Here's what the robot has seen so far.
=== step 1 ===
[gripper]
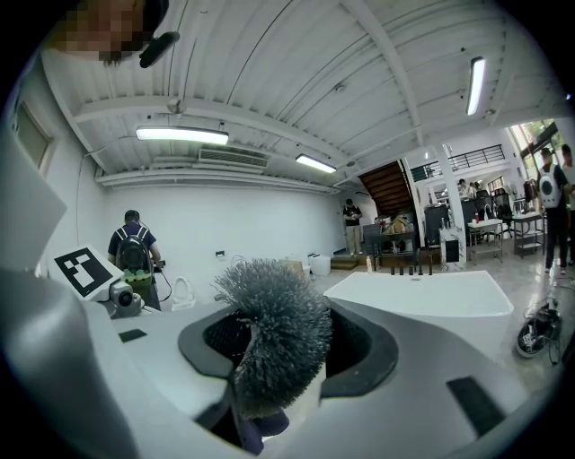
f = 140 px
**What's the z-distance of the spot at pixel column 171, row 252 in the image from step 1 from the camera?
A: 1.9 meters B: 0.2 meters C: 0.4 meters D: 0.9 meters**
A: 1.9 meters

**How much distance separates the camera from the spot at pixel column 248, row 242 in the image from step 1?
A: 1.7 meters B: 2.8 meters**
B: 2.8 meters

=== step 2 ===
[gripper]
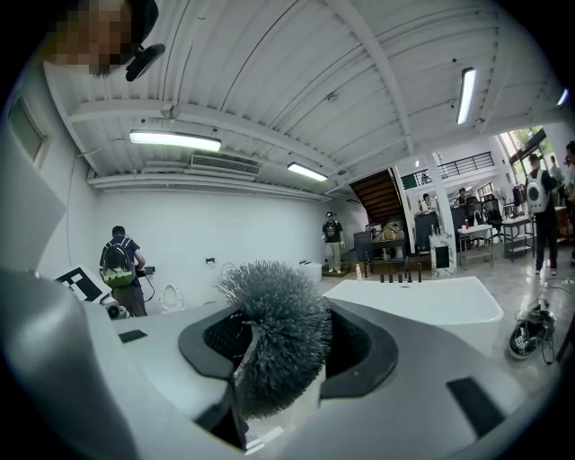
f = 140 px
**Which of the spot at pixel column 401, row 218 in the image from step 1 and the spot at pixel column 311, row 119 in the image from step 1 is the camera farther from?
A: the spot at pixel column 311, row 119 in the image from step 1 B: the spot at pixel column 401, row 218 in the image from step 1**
B: the spot at pixel column 401, row 218 in the image from step 1

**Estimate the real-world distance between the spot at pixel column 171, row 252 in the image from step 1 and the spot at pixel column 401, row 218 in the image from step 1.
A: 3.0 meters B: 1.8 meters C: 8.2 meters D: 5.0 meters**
D: 5.0 meters

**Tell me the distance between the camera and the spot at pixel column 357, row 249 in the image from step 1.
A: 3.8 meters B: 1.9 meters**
A: 3.8 meters

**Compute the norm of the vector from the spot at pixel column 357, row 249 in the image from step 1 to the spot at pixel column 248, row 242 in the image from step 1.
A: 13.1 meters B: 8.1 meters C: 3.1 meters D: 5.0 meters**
C: 3.1 meters

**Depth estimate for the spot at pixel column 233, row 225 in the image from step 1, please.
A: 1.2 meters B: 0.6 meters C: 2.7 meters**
C: 2.7 meters

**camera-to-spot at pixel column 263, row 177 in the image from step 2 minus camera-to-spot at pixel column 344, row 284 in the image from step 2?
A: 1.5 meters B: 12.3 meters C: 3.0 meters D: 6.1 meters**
A: 1.5 meters

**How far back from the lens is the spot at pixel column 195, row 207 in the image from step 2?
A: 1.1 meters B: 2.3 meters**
B: 2.3 meters

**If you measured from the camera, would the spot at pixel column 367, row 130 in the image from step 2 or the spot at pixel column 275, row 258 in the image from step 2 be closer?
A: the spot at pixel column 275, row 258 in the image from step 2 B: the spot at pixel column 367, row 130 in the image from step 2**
B: the spot at pixel column 367, row 130 in the image from step 2

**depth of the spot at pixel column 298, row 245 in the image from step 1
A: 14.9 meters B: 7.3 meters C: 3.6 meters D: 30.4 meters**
C: 3.6 meters

